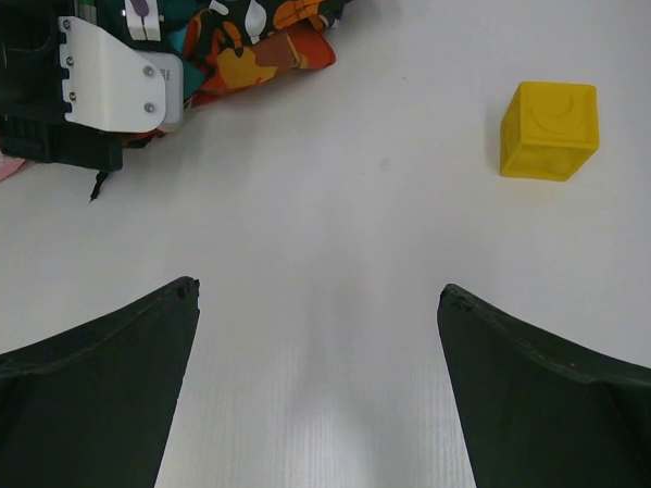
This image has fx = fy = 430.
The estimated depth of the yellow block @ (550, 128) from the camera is 0.31m.
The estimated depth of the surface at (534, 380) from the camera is 0.08m.
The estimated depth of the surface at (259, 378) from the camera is 0.32m.
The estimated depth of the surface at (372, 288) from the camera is 0.33m.
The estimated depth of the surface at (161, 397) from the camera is 0.12m.
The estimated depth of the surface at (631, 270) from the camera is 0.31m.
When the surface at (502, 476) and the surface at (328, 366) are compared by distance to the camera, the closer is the surface at (502, 476).
